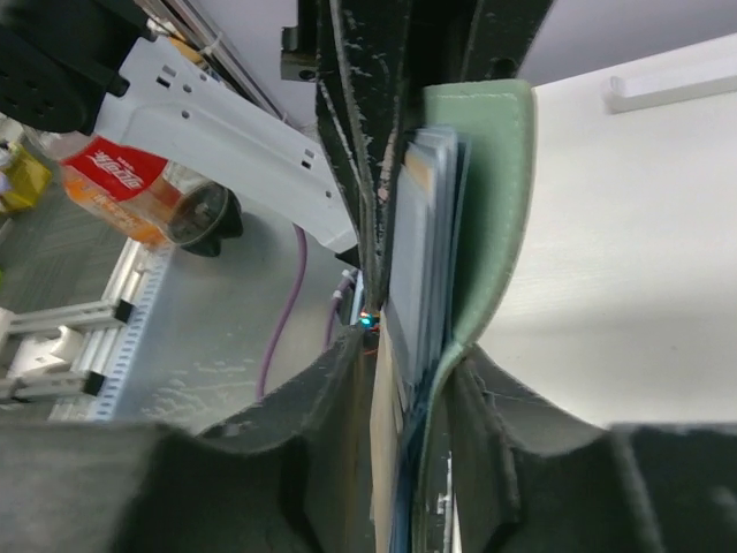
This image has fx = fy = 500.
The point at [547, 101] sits 574 mm from the camera.
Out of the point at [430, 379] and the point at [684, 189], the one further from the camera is the point at [684, 189].
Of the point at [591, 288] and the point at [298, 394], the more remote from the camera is the point at [591, 288].
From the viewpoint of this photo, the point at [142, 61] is 326 mm away.
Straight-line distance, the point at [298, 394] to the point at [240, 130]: 296 mm.
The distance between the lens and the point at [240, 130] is 351 mm.
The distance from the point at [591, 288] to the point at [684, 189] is 130 mm.
